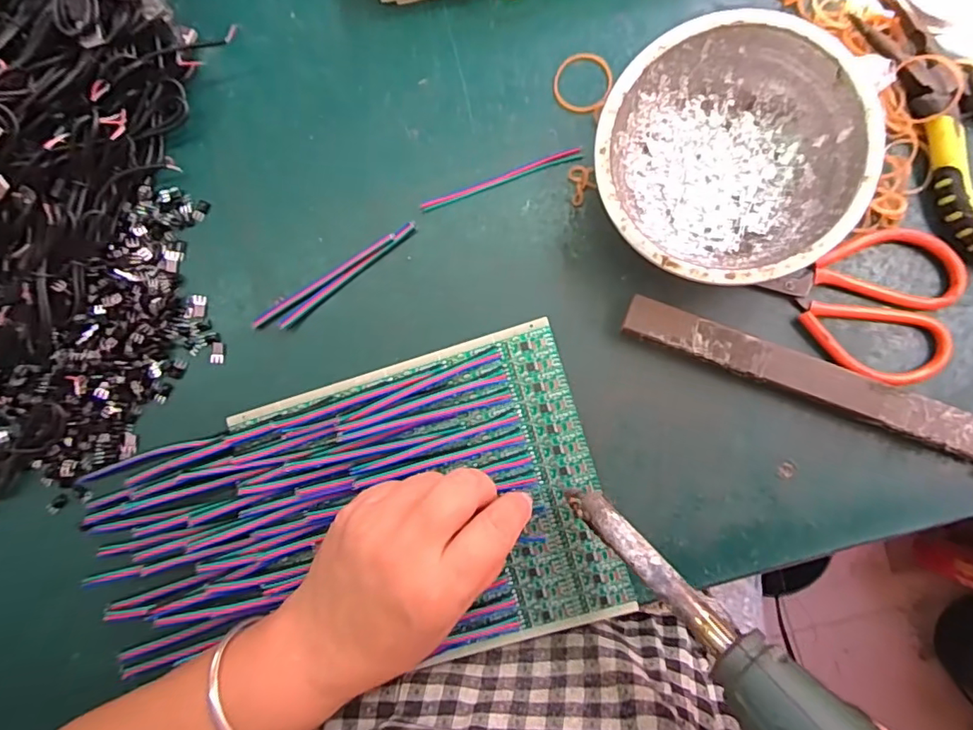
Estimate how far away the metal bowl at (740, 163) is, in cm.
27.8
